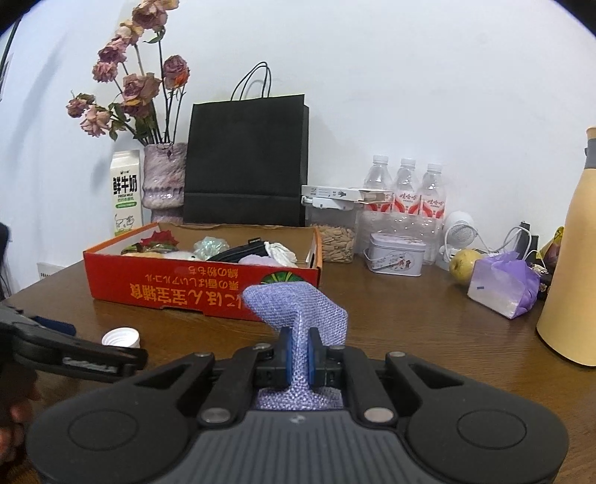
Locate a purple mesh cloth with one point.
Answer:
(298,302)

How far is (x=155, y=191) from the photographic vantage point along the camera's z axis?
526 millimetres

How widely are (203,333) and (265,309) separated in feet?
0.500

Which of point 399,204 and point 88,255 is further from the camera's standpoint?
point 399,204

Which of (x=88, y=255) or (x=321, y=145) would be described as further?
(x=321, y=145)

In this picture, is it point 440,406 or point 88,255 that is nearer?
point 440,406

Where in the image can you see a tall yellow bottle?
[574,261]

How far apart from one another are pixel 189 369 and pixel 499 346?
0.344 metres

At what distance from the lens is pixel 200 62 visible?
530 mm

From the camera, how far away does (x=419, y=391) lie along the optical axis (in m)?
0.062

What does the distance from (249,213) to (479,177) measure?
53.0 cm

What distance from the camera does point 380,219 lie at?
54.9 centimetres

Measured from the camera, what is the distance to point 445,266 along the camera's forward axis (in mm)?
543

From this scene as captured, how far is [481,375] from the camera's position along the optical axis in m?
0.220

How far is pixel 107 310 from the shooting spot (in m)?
0.296

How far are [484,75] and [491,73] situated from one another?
0.025m

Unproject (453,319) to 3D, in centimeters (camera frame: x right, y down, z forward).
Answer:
(21.3, 6.9, 33.4)

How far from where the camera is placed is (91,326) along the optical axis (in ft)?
0.847

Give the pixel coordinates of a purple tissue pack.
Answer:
[503, 285]

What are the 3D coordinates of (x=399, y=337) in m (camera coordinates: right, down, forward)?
(0.114, 0.078, 0.293)
